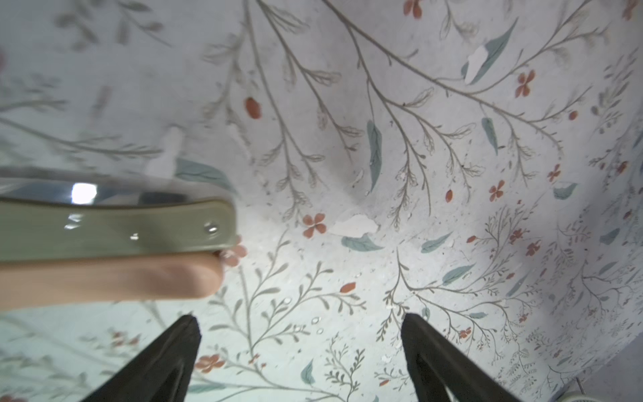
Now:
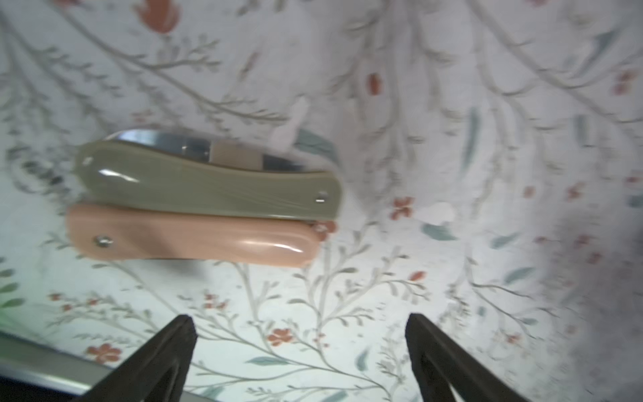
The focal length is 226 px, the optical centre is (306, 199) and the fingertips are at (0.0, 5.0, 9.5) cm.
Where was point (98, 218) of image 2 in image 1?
out of view
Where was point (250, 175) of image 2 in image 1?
[123, 213]
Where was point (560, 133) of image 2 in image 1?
[469, 137]
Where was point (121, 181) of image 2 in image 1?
out of view
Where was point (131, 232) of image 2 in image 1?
out of view
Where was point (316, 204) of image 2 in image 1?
[209, 234]
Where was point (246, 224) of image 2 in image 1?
[134, 263]
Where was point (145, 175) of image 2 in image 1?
out of view
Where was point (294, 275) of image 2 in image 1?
[210, 303]
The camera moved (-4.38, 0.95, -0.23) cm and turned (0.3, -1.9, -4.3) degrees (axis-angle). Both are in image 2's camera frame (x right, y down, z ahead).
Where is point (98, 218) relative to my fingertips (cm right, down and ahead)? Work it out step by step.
In image 1: out of view, so can't triangulate
Estimated depth ≈ 8.1 cm
Right of the camera = (x − centre x) × depth / focal length = (98 − 306) × 8.1 / 226 = -7.5 cm
Down from the camera = (y − centre y) × depth / focal length = (218 − 199) × 8.1 / 226 = 0.7 cm
Offset = (right, down, depth) − fingertips = (-7.5, 0.7, 8.1) − (0.0, 5.0, 9.5) = (-7.5, -4.3, -1.4) cm
Would the fingertips close on that exact spot? no
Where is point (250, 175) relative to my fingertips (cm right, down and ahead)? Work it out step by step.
In image 1: (123, 213)
Lens distortion: small
Corrected for the turn = (123, 213) rotated by (-0.3, 1.9, 4.3) degrees = (134, 201)
Shift in x = 134 − 250 = -116 px
Pixels from centre = 134 − 306 = -172 px
Depth = (focal length × move right − pixels from centre × move ahead) / shift = (226 × (-4.38) − (-172) × (-0.23)) / (-116) = (-989.88 − 39.56) / (-116) = -1029.44 / (-116) = 8.9 cm
Right of the camera = (x − centre x) × depth / focal length = (250 − 306) × 8.9 / 226 = -2.2 cm
Down from the camera = (y − centre y) × depth / focal length = (175 − 199) × 8.9 / 226 = -0.9 cm
Offset = (right, down, depth) − fingertips = (-2.2, -0.9, 8.9) − (0.0, 5.0, 9.5) = (-2.2, -5.9, -0.6) cm
Would the fingertips close on that exact spot? no
